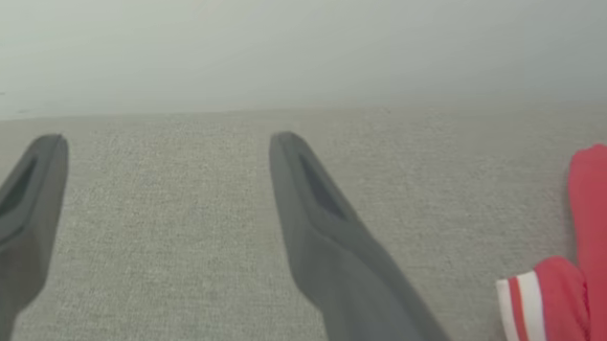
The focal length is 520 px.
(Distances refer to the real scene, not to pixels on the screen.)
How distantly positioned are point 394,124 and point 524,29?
287mm

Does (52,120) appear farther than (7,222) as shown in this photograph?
Yes

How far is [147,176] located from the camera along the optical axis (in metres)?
0.34

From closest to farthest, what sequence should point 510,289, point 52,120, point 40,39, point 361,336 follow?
1. point 361,336
2. point 510,289
3. point 52,120
4. point 40,39

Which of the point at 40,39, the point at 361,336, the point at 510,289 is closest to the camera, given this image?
the point at 361,336

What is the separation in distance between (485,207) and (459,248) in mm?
42

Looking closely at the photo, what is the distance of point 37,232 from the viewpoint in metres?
0.08

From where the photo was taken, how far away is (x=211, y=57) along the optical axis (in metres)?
0.60

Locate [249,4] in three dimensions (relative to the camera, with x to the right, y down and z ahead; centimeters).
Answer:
(-6.0, -18.8, 57.1)

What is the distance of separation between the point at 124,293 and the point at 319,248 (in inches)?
8.16

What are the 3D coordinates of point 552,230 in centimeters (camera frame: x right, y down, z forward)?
(12.9, 3.1, 31.0)

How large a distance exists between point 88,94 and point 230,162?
0.35 m

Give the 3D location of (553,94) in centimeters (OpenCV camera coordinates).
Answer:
(28.4, -9.0, 66.0)

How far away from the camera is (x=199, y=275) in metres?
0.27

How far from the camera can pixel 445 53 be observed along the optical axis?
2.041ft

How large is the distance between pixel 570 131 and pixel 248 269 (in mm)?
265

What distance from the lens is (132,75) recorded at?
2.005ft

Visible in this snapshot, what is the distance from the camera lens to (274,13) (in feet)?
1.90

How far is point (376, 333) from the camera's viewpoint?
7.1 cm

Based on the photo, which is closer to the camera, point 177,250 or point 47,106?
point 177,250

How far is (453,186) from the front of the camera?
0.34 m

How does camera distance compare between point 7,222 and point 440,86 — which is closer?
point 7,222

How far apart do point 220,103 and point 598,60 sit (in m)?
0.43
